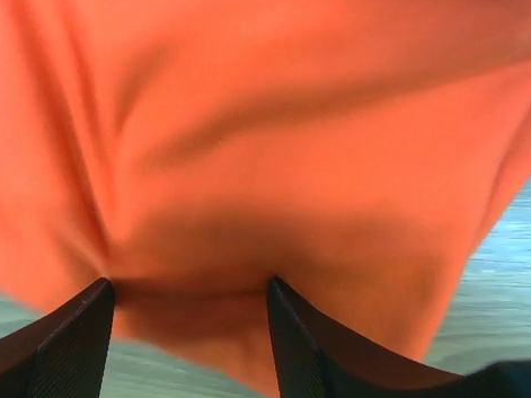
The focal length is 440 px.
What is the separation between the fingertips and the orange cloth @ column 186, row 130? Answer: approx. 5.3 cm
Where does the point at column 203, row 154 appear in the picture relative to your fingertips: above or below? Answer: above
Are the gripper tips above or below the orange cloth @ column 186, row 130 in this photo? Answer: below
